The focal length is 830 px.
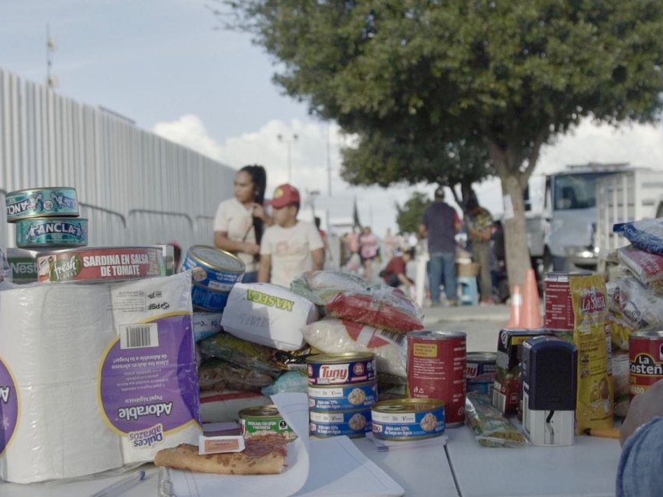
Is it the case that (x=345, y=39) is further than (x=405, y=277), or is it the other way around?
(x=405, y=277)

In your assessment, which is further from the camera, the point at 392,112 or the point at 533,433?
the point at 392,112

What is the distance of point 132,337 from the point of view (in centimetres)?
200

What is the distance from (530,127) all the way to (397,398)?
1518 centimetres

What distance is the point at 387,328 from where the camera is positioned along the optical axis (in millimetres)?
2640

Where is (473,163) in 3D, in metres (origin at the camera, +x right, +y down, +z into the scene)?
(4.91, -2.95, 28.40)

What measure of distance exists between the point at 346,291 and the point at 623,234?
3.15 ft

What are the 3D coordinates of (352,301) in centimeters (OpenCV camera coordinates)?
(7, 17, 264)

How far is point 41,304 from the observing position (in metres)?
1.87

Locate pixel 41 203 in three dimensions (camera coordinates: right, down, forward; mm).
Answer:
(-792, -123, 2290)

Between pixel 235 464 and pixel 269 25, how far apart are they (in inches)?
586

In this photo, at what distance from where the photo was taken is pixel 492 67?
1415 cm

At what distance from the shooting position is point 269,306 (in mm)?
2640

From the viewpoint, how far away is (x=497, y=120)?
16.6 metres

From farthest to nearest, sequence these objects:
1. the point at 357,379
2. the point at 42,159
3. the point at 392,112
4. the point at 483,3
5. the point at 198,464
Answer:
the point at 392,112, the point at 483,3, the point at 42,159, the point at 357,379, the point at 198,464

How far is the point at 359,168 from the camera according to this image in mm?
34855

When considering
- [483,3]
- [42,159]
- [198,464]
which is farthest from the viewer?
[483,3]

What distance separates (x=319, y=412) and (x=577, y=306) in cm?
75

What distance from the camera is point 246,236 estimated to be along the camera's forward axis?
7.85 metres

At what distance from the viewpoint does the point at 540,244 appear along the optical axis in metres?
19.7

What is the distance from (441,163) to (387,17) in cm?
1399

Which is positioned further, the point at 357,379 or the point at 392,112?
the point at 392,112

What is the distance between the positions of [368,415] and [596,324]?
0.67 metres
